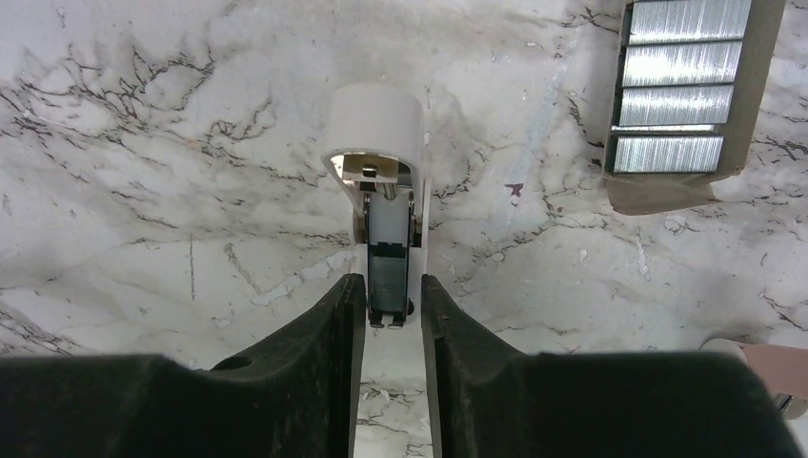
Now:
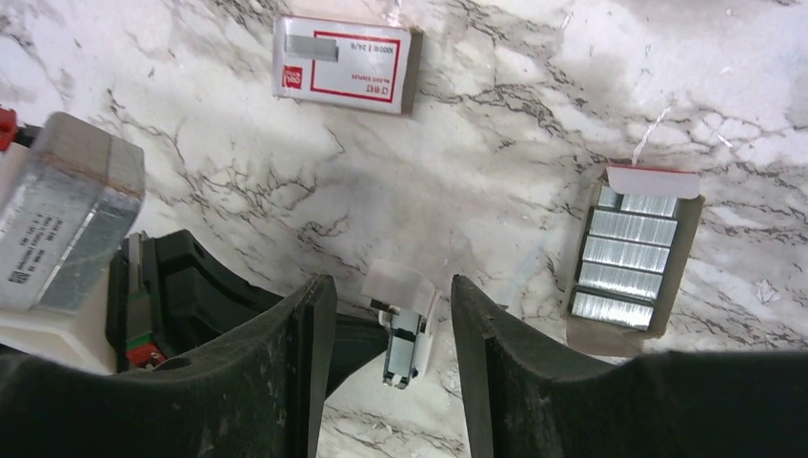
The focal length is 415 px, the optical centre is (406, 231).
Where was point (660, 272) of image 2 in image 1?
[731, 80]
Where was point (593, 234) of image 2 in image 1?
[634, 43]
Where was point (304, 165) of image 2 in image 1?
[187, 31]
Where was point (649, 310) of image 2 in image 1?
[718, 142]
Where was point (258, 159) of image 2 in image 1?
[111, 37]
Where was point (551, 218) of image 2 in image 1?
[568, 36]
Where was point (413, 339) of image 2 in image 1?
[404, 255]
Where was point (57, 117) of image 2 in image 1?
out of view
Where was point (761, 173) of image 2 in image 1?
out of view
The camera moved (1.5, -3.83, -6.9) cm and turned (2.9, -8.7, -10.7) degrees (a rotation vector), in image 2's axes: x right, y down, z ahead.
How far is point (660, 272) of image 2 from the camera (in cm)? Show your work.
Same point in image 1: (731, 80)
Lens distortion: small
With the camera's turn undone = (731, 80) rotated by (-2.9, 8.7, 10.7) degrees = (866, 160)
Shift in x = 866 - 660 = 206 px
Pixels from centre = 866 - 406 = 460 px
Depth = (focal length * move right - pixels from centre * move ahead) / shift = (415 * 1.5 - 460 * (-6.9)) / 206 = (622.5 - (-3174)) / 206 = 3796.5 / 206 = 18.4 cm
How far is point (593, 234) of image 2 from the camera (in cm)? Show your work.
Same point in image 1: (634, 43)
Lens distortion: small
With the camera's turn undone = (634, 43) rotated by (-2.9, 8.7, 10.7) degrees = (752, 104)
Shift in x = 752 - 593 = 159 px
Pixels from centre = 752 - 406 = 346 px
Depth = (focal length * move right - pixels from centre * move ahead) / shift = (415 * 1.5 - 346 * (-6.9)) / 159 = (622.5 - (-2387.4)) / 159 = 3009.9 / 159 = 18.9 cm
